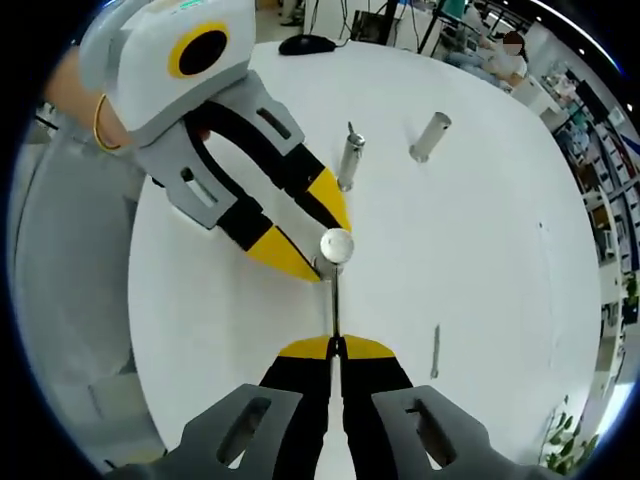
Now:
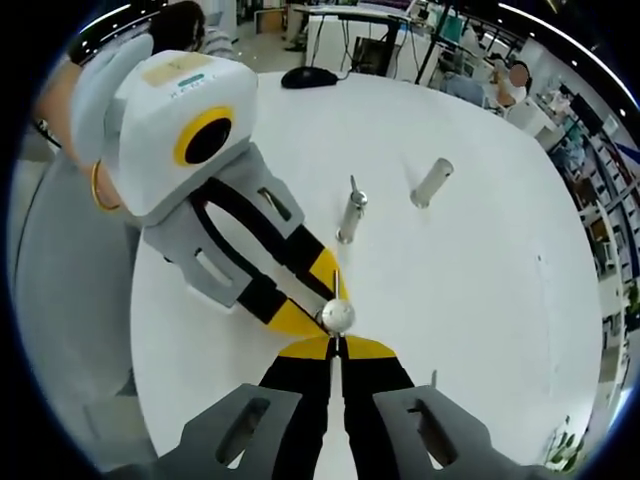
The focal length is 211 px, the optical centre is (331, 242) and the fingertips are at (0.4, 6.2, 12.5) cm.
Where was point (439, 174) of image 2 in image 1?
[437, 128]
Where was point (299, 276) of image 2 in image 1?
[297, 199]
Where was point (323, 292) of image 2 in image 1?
[322, 218]
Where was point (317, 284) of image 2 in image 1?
[316, 206]
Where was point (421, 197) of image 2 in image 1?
[420, 151]
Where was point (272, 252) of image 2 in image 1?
[270, 174]
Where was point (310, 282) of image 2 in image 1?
[308, 205]
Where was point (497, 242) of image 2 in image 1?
[498, 200]
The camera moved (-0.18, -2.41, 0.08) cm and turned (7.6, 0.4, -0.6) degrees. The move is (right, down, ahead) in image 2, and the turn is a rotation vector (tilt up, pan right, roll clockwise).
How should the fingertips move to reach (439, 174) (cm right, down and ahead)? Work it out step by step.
Match in image 1: (437, 128)
Lens distortion: too large to triangulate
Estimated depth ~ 18.4 cm
Right of the camera ~ 10.8 cm
Down from the camera ~ -6.9 cm
From the fingertips = (right, down, depth) - fingertips = (10.8, -6.9, 18.4) - (0.4, 6.2, 12.5) = (10.4, -13.1, 5.9) cm
Between the fingers? no
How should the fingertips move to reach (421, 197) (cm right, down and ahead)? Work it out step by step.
Match in image 1: (420, 151)
Lens distortion: too large to triangulate
Estimated depth ~ 22.2 cm
Right of the camera ~ 10.3 cm
Down from the camera ~ -5.2 cm
From the fingertips = (right, down, depth) - fingertips = (10.3, -5.2, 22.2) - (0.4, 6.2, 12.5) = (9.9, -11.4, 9.7) cm
Between the fingers? no
